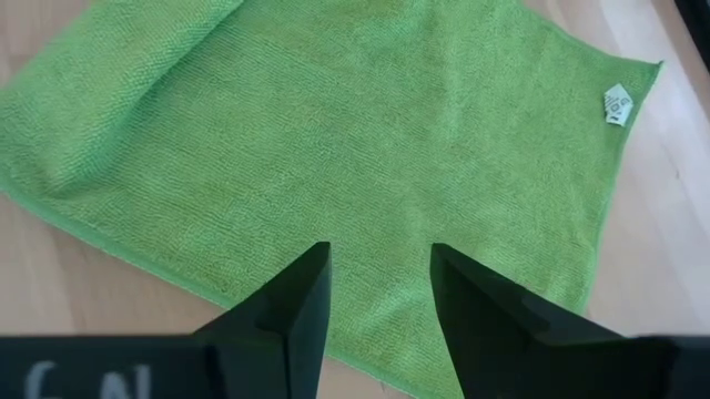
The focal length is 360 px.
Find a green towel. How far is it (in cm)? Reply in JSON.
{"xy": [233, 131], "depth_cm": 20.1}
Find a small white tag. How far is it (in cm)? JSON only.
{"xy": [617, 99], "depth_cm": 29.1}
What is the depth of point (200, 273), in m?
0.182
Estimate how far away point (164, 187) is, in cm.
18.5
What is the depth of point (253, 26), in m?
0.217
